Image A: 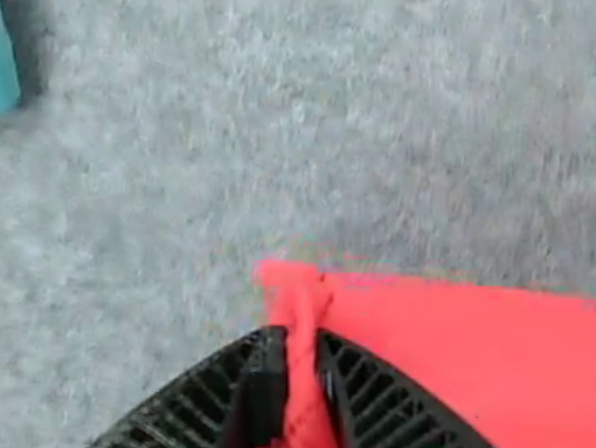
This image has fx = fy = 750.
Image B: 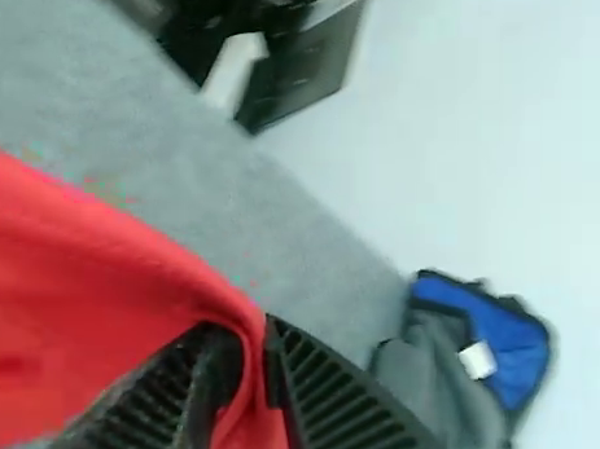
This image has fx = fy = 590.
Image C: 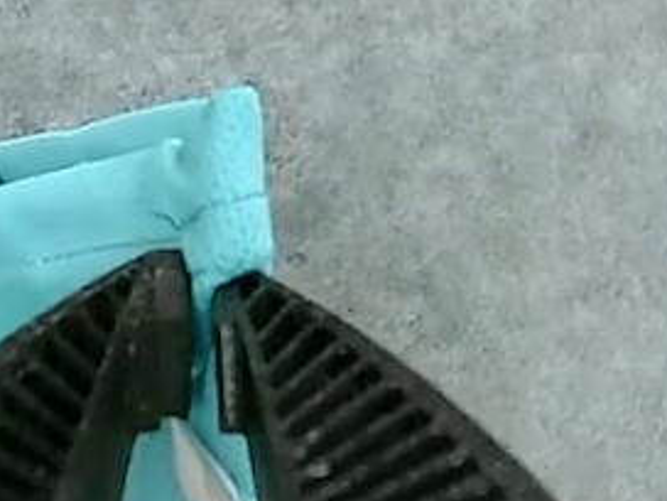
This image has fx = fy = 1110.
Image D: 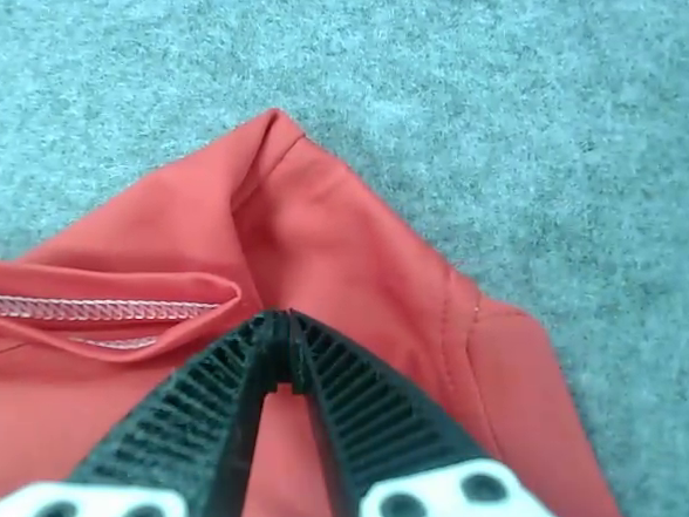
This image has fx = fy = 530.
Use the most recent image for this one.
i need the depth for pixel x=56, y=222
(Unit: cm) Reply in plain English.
That's 15.8 cm.
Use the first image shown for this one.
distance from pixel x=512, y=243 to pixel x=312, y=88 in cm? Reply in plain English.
Straight line: 8.6 cm.
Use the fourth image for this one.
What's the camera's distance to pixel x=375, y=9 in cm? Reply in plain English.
Around 15.9 cm.
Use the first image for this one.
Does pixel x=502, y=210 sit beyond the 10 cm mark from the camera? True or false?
true
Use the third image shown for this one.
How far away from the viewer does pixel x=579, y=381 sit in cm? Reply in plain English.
Roughly 37.4 cm from the viewpoint.
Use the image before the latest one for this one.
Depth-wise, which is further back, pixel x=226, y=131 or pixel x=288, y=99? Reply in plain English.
Pixel x=288, y=99 is more distant.
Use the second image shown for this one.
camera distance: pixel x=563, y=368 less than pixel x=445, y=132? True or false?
true
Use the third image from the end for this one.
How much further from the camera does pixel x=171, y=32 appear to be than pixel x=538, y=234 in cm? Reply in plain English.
Pixel x=171, y=32 is 58.3 cm farther back.
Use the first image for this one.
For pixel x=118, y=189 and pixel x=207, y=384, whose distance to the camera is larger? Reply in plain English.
pixel x=118, y=189
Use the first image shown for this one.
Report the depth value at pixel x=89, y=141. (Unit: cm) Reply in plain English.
Somewhere near 24.3 cm.
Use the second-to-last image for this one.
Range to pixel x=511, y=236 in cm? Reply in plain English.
Estimated at 35.5 cm.
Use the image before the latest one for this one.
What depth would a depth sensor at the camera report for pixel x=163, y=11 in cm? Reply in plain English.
28.6 cm, roughly.
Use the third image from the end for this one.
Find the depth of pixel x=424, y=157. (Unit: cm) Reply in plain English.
Maybe 67.7 cm.
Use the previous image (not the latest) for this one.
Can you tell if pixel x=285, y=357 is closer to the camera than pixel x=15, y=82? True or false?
true
